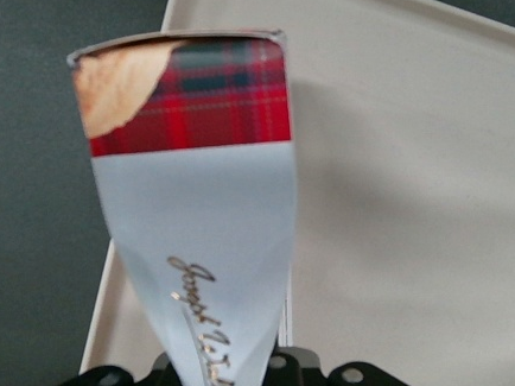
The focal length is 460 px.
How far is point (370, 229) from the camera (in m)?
0.226
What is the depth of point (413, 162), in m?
0.224
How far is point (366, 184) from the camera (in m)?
0.223
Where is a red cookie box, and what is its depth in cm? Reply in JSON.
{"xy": [192, 240], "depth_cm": 9.1}
